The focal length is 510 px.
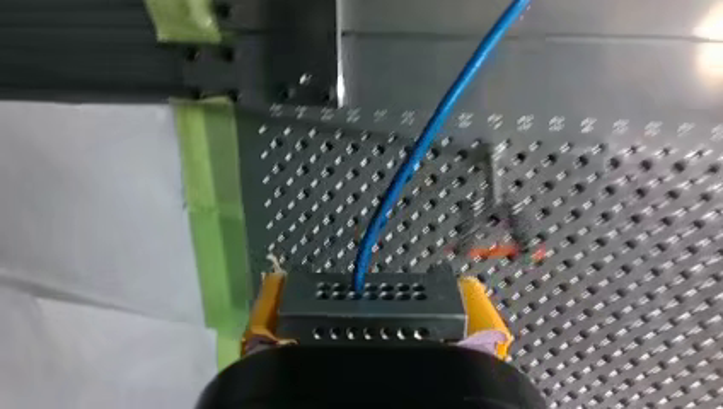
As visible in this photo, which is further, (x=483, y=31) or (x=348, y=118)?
(x=348, y=118)

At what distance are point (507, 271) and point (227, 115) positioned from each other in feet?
0.81

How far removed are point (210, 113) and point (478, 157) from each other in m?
0.21

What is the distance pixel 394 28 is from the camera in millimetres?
346

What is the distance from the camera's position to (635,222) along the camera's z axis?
0.36m

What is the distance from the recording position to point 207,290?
0.46 meters

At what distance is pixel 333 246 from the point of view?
417mm

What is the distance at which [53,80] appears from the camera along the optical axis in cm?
42.4

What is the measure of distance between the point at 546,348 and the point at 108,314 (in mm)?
407

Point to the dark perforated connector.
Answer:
(370, 295)

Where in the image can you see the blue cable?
(427, 142)

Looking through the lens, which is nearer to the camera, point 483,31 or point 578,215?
point 483,31

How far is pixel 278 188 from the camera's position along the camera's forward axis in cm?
40.9

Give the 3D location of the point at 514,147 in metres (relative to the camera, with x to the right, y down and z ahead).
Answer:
(0.105, -0.050, 0.358)

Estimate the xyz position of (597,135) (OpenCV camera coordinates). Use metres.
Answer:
(0.156, -0.056, 0.343)

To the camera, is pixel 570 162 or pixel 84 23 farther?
pixel 84 23

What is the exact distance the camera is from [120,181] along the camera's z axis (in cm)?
44.1

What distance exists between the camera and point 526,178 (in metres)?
0.36

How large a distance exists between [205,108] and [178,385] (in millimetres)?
291
